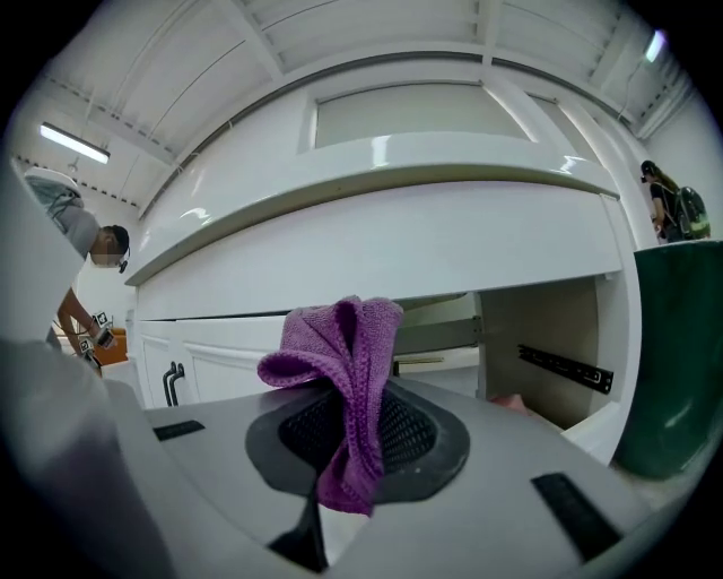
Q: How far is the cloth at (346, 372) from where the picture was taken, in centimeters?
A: 7.8 cm or so.
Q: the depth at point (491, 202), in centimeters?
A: Close to 11.0 cm.
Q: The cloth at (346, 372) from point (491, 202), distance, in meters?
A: That's roughly 0.161 m.
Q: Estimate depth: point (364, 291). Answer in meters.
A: Looks like 0.123 m.
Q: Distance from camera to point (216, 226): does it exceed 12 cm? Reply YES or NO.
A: YES
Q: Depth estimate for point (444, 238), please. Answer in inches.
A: 4.6 in from the camera.
